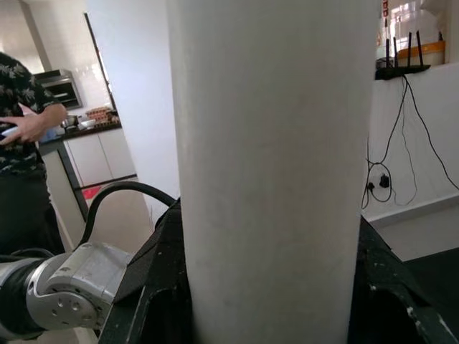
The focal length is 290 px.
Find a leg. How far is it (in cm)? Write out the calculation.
Position in the image: (272, 165)
Edges: (179, 172), (364, 172)
Size in the image = 364 - 179 = 185 px
True size ≈ 3.7 cm
Depth = focal length · true size / size in the image = 290 · 3.7 / 185 = 5.8 cm
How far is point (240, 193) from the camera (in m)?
0.053
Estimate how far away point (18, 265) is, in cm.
25.0
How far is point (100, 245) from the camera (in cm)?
24.7
